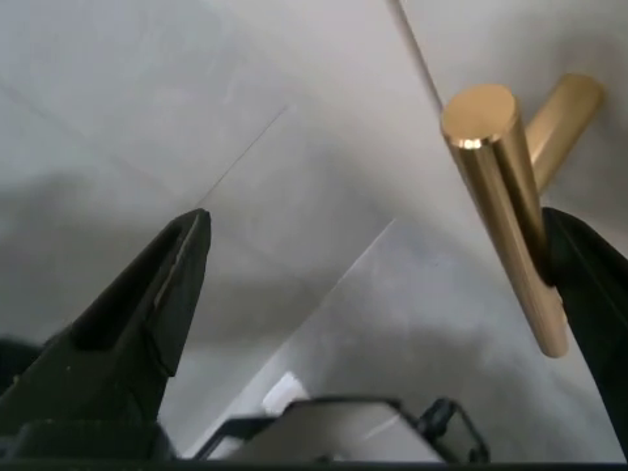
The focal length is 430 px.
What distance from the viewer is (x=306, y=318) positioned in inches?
38.44

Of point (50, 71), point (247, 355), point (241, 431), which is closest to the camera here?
point (50, 71)

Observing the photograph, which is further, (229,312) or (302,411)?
(229,312)

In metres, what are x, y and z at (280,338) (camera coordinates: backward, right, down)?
(-0.988, -0.076, 0.236)

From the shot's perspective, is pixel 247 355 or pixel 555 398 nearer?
pixel 555 398

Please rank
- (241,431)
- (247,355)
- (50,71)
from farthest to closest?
(247,355) > (241,431) > (50,71)

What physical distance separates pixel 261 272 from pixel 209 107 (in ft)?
1.124

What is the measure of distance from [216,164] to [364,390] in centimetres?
49.9

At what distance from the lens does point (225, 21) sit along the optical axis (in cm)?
56.6

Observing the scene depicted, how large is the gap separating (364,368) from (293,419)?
0.239 meters

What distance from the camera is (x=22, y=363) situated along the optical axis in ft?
1.532

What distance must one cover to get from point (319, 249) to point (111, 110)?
0.458 m

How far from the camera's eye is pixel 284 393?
0.941 m

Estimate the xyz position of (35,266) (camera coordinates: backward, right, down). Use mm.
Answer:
(-619, -388, 43)

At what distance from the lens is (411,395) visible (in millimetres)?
760

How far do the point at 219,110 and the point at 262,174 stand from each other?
133mm

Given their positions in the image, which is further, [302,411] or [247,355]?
[247,355]

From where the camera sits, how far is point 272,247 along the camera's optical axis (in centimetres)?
81.6

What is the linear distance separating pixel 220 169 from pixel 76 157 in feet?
0.637

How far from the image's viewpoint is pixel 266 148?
0.695 metres

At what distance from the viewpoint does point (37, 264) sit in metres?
0.619

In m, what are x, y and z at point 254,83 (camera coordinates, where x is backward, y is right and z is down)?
(-0.627, -0.086, -0.222)

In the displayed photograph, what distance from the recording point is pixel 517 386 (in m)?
0.676
